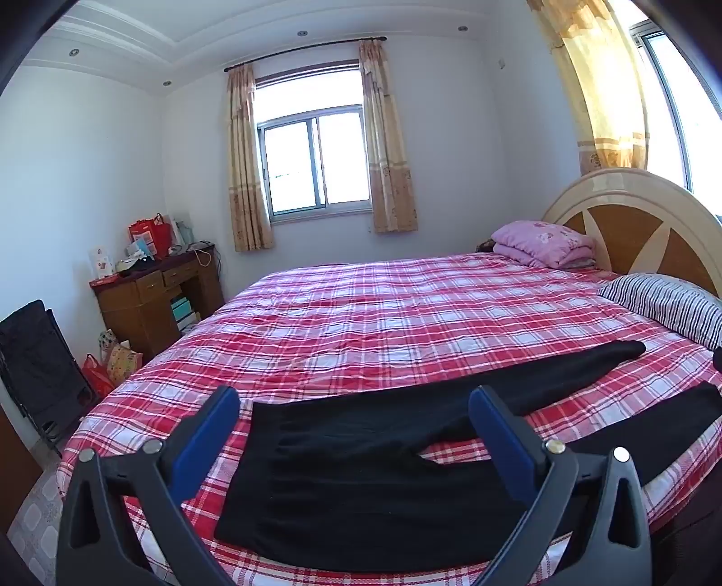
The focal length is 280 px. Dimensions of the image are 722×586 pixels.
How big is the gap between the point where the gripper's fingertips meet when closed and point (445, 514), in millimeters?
252

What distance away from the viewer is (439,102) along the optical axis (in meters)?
1.895

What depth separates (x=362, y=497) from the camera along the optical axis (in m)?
0.274

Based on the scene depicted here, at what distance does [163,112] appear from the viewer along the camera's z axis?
1978mm

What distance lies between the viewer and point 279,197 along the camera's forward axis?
2.396 meters

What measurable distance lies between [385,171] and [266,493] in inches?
88.54

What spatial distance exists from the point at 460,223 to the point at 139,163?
10.294 ft

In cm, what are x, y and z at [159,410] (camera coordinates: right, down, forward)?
(-38.2, 20.4, 42.3)

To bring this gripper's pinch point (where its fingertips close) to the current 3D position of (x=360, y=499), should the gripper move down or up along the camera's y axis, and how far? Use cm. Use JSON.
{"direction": "down", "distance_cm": 19.4}

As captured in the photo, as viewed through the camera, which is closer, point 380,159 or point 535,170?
point 535,170

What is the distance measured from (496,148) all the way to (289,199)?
2010 millimetres

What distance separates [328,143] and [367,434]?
249.3 centimetres

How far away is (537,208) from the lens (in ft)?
5.430

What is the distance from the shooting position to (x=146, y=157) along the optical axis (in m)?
1.907

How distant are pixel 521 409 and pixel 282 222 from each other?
2408mm

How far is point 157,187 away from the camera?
7.065ft

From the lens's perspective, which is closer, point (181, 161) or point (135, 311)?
point (135, 311)

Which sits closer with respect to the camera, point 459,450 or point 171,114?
point 459,450

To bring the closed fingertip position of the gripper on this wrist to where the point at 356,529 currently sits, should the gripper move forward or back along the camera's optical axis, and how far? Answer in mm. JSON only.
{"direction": "forward", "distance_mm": 106}

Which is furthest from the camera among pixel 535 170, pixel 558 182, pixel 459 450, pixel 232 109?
pixel 232 109

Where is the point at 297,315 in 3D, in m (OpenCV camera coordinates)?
(-0.182, 0.026, 0.902)

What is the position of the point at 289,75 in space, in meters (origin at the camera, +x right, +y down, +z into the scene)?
(-0.591, -2.196, 1.867)

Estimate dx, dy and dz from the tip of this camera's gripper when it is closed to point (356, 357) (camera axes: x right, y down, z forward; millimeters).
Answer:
(8, 76, 482)

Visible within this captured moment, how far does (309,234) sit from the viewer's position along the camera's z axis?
2394 mm

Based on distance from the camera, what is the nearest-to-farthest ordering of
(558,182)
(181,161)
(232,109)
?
(558,182), (232,109), (181,161)

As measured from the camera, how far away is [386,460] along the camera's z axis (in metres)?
0.319

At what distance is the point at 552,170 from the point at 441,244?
3.925 feet
